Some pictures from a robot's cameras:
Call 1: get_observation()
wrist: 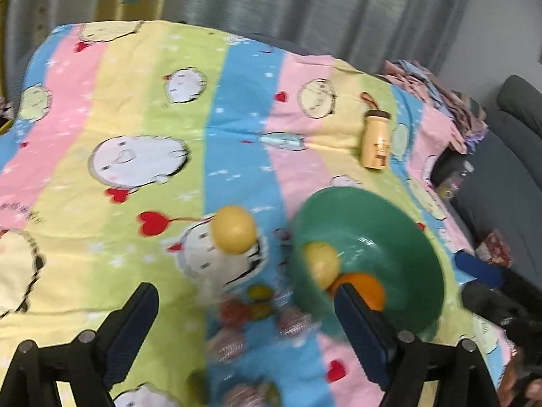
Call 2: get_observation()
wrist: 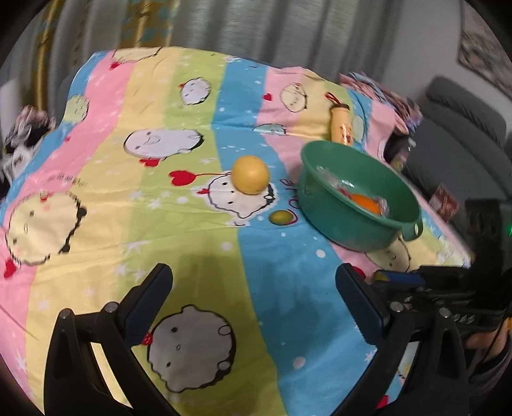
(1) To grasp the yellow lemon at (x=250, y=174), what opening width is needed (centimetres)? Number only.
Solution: 5.3
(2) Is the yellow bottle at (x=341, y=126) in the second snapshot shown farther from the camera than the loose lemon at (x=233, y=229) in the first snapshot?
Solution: yes
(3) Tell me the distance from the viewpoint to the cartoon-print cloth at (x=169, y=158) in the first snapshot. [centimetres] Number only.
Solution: 37.6
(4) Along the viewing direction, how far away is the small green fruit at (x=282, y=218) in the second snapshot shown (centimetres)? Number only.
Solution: 23.9
